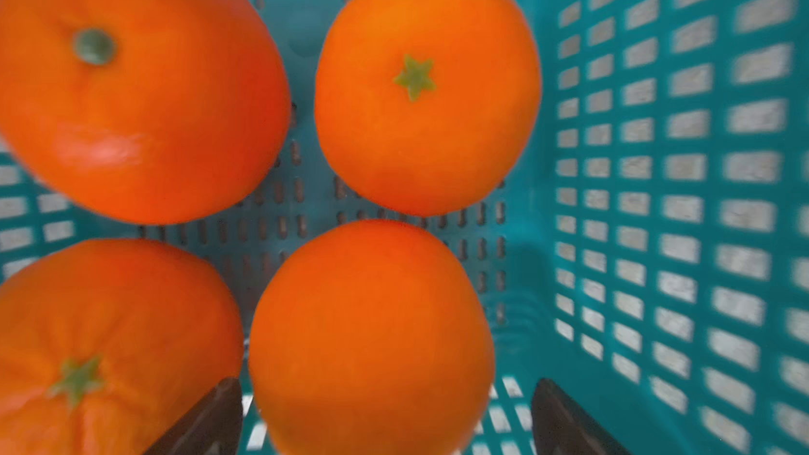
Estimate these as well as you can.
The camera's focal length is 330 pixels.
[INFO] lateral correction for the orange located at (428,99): Right.
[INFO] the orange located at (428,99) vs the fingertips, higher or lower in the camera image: Higher.
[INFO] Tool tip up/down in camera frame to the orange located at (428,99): Up.
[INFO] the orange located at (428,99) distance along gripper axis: 1.2 inches.
